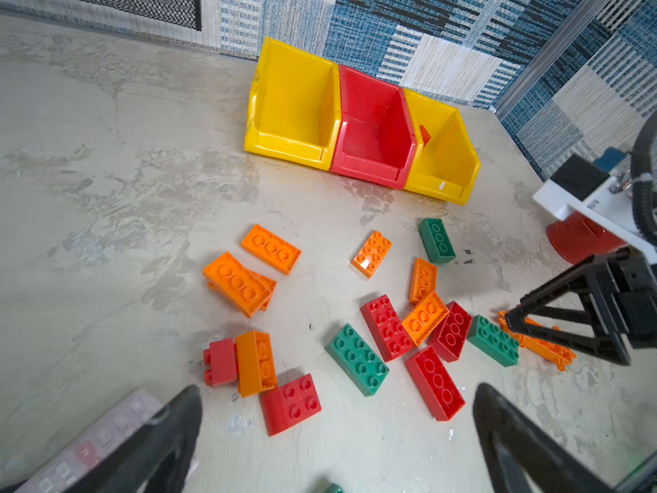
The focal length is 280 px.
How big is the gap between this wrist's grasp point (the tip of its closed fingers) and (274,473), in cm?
20.2

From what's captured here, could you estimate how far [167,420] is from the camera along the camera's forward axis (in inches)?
3.04

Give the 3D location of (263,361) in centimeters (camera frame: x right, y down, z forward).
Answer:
(-6.0, 9.9, 26.0)

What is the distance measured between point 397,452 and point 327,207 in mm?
281

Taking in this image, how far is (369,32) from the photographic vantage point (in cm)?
55.2

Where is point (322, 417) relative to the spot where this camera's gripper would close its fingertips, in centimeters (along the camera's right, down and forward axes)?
(-0.7, 10.6, 17.6)

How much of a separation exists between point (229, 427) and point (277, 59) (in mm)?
462

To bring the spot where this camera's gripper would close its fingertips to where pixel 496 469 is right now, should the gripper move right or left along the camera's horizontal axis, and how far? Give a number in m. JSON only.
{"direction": "right", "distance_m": 0.049}

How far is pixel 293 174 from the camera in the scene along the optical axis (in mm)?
406

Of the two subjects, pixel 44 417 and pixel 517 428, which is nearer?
pixel 517 428

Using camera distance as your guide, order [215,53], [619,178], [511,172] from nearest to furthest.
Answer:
[619,178] → [215,53] → [511,172]

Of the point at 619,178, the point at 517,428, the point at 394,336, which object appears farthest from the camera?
the point at 394,336

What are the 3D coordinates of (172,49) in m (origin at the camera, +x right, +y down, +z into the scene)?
(-0.256, -0.305, 0.454)

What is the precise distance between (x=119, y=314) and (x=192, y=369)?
0.08 metres

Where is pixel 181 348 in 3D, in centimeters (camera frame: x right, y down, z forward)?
(-13.6, 8.8, 26.2)

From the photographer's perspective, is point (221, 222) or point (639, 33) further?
point (639, 33)

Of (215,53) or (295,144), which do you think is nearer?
(295,144)

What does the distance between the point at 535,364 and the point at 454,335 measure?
5.80 inches

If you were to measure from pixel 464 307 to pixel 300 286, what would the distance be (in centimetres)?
24.0

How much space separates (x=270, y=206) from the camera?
0.37 metres

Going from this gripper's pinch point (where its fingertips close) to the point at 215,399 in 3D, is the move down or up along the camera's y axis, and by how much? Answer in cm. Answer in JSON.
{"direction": "down", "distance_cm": 7.9}

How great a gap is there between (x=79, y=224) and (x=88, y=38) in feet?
1.02

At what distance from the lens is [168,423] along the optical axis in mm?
77

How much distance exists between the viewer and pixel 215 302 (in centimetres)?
29.0

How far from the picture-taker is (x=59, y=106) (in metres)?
0.34

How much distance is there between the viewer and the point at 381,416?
290 millimetres

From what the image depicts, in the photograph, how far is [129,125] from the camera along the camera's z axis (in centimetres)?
35.8
